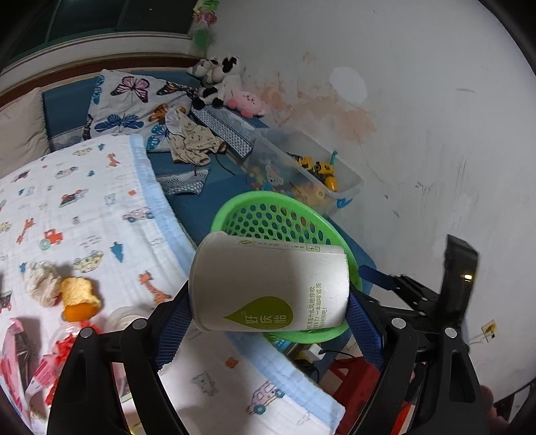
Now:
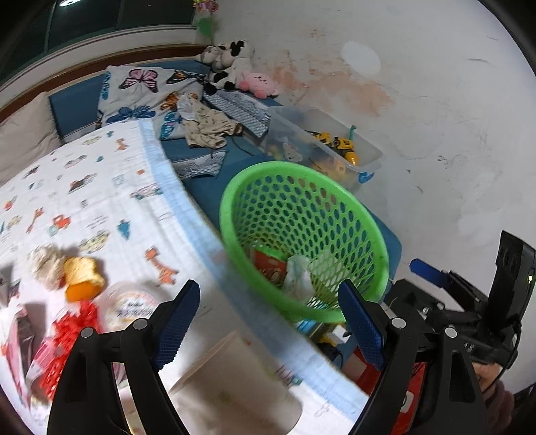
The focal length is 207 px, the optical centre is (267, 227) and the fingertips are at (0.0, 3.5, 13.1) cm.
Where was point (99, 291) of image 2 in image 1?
[96, 312]
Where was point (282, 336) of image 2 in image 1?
[266, 354]
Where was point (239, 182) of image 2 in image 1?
[227, 211]
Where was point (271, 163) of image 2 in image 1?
[258, 192]
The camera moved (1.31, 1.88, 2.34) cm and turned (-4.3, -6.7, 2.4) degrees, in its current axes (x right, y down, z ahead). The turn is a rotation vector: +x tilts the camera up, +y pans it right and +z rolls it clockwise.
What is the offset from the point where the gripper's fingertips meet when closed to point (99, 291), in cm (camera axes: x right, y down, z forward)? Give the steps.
Same point in image 1: (96, 312)
Lens distortion: too large to triangulate
Depth ≈ 15.2 cm
Right of the camera ≈ -17.3 cm
Down from the camera ≈ 6.5 cm
Offset = (right, down, depth) − fingertips = (-17.3, 6.5, 15.2) − (0.0, 3.5, 13.1) = (-17.3, 3.0, 2.1) cm
Between the fingers? no
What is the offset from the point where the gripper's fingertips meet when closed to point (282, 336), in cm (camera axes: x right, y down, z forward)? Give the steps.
Same point in image 1: (266, 354)
Lens distortion: too large to triangulate
Depth ≈ 18.5 cm
Right of the camera ≈ 1.5 cm
Down from the camera ≈ 10.9 cm
Offset = (right, down, depth) − fingertips = (1.5, 10.9, 18.5) − (0.0, 3.5, 13.1) = (1.5, 7.4, 5.4) cm
Between the fingers? no
